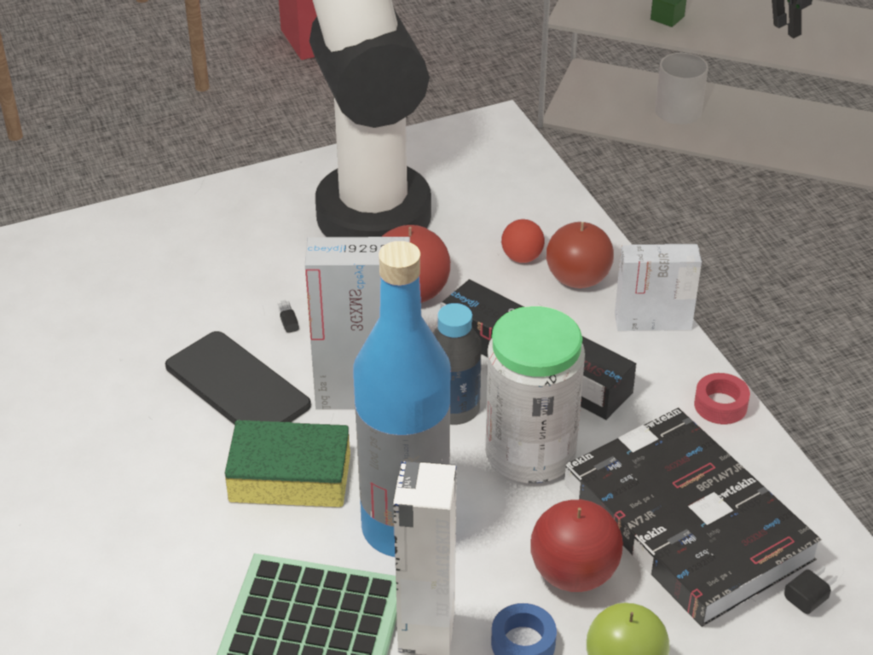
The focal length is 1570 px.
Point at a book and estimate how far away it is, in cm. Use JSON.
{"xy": [693, 515], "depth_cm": 132.0}
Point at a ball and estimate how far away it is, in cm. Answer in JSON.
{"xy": [523, 240], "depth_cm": 157.5}
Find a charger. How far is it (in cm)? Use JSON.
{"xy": [808, 590], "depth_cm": 127.1}
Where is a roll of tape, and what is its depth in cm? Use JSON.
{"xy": [524, 619], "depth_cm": 126.1}
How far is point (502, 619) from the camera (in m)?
1.25
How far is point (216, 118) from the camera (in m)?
3.06
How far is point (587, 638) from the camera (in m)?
1.22
